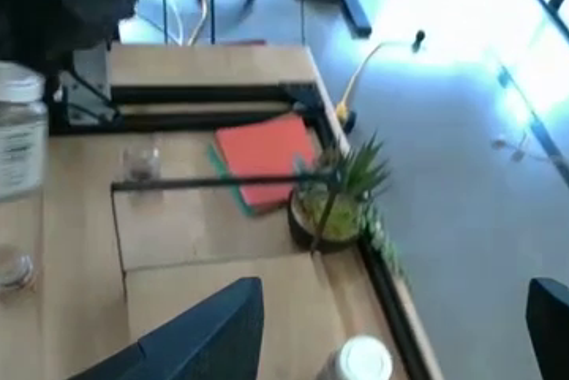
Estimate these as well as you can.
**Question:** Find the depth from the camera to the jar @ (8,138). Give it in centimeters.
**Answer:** 39.0 centimeters

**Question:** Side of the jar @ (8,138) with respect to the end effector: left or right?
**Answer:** left

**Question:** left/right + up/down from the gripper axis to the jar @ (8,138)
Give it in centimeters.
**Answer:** 27.4 centimeters left, 2.9 centimeters down

